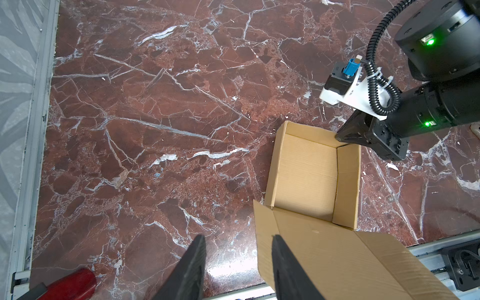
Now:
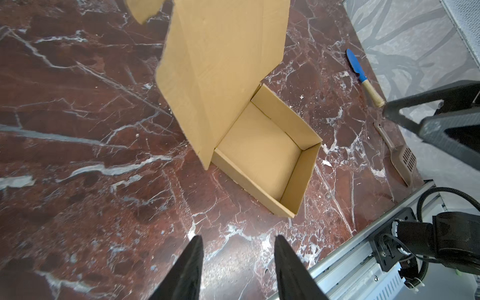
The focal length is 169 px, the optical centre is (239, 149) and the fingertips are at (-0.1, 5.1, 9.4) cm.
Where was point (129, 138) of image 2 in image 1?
[223, 135]
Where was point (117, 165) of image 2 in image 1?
[216, 152]
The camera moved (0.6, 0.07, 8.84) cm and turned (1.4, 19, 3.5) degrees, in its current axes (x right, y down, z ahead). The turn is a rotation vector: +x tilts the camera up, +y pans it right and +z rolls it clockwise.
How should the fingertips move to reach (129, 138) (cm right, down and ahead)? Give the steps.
In image 1: (223, 135)
Lens distortion: small
Corrected for the turn = (223, 135) rotated by (-1.4, -19, -3.5) degrees = (162, 141)
Disparity in x = 162 - 129 = 33 px
Pixels from centre = 162 - 239 = -77 px
Depth = (focal length * move right - pixels from centre * move ahead) / disparity = (169 * 0.6 - (-77) * 8.84) / 33 = (101.4 - (-680.68)) / 33 = 782.08 / 33 = 23.7 cm
Right of the camera ≈ -15.5 cm
Down from the camera ≈ -1.4 cm
From the fingertips = (right, down, depth) - fingertips = (-15.5, -1.4, 23.7) - (-0.1, 5.1, 9.4) = (-15.4, -6.5, 14.3) cm
Is that point where the fingertips would close? no
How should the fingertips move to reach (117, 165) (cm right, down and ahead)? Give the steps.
In image 1: (216, 152)
Lens distortion: small
Corrected for the turn = (216, 152) rotated by (-1.4, -19, -3.5) degrees = (154, 160)
Disparity in x = 154 - 117 = 37 px
Pixels from centre = 154 - 239 = -85 px
Depth = (focal length * move right - pixels from centre * move ahead) / disparity = (169 * 0.6 - (-85) * 8.84) / 37 = (101.4 - (-751.4)) / 37 = 852.8 / 37 = 23.0 cm
Right of the camera = (x - centre x) * depth / focal length = (117 - 239) * 23.0 / 169 = -16.6 cm
Down from the camera = (y - centre y) * depth / focal length = (165 - 149) * 23.0 / 169 = 2.2 cm
From the fingertips = (right, down, depth) - fingertips = (-16.6, 2.2, 23.0) - (-0.1, 5.1, 9.4) = (-16.5, -2.9, 13.6) cm
Is that point where the fingertips would close? no
